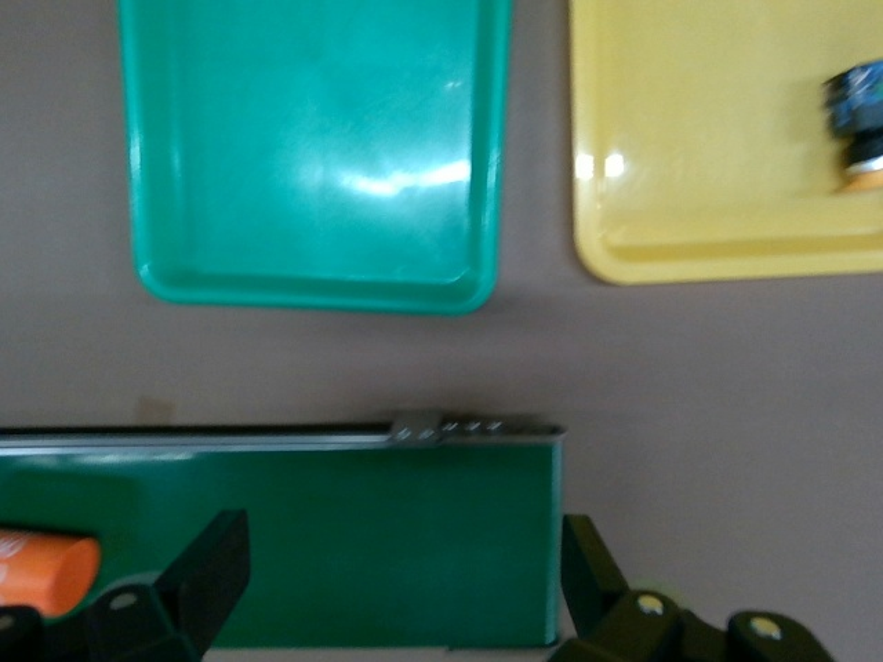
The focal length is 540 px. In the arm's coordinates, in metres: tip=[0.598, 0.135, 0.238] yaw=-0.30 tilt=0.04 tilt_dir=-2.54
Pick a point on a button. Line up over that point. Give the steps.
Button: pixel (858, 127)
Where the gripper would land: (435, 365)
Error right in the picture ~ 0.277 m
Error up in the picture ~ 0.161 m
Picture right, in the arm's axes = (cos(yaw), sin(yaw)) = (cos(-0.30), sin(-0.30)) = (0.955, -0.296)
Picture up, in the arm's axes = (-sin(yaw), cos(yaw)) = (0.296, 0.955)
Move = error right * picture right + error up * picture up = 0.277 * (0.955, -0.296) + 0.161 * (0.296, 0.955) = (0.312, 0.072) m
Goal = tip + move = (0.598, 0.135) + (0.312, 0.072) = (0.910, 0.207) m
Length of the move = sqrt(0.312**2 + 0.072**2) = 0.320 m
Lined up to begin with (within 0.02 m)? 0.320 >= 0.02, so no
